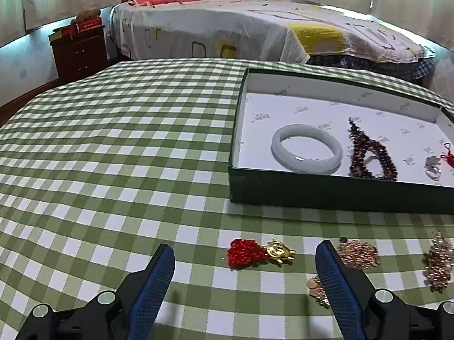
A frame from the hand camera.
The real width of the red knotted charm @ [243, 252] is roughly 22 millimetres.
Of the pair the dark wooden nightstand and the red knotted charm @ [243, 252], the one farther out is the dark wooden nightstand.
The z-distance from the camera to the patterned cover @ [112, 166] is 212 millimetres.
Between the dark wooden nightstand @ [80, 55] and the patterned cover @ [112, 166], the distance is 1987 millimetres.
